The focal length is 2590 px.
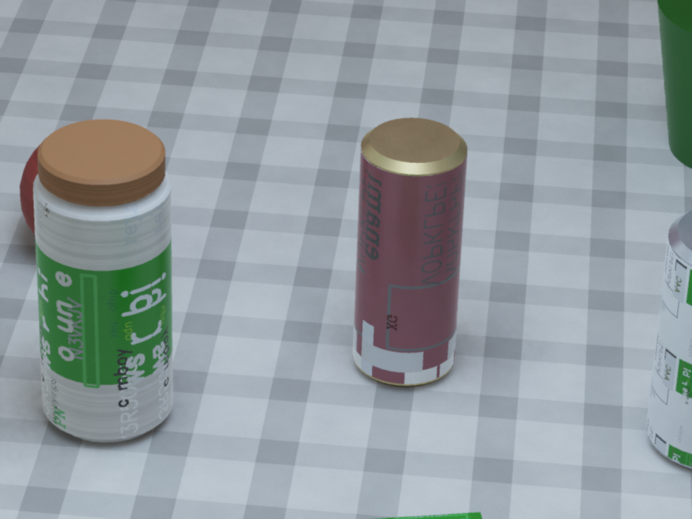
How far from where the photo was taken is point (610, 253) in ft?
4.748

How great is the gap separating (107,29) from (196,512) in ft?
1.643

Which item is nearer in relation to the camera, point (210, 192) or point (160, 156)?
point (160, 156)

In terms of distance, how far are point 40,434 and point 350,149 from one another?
32.9 centimetres

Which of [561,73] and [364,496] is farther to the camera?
[561,73]

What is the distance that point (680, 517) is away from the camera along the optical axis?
1248mm

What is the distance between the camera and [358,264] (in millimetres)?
1310

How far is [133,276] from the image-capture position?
123.0 centimetres

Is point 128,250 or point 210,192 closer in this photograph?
point 128,250

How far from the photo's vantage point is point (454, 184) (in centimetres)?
127.2

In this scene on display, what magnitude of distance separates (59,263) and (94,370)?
0.060m

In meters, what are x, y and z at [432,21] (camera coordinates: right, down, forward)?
(0.056, -0.155, 1.678)

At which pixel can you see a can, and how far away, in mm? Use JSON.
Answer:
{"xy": [409, 251], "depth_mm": 1283}

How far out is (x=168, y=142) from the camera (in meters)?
1.537

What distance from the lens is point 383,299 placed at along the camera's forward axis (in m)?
1.302

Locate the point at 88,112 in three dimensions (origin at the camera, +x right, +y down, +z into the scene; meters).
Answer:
(-0.156, -0.089, 1.564)

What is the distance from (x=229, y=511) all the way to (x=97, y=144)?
187 millimetres

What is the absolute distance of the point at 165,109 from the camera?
1570mm
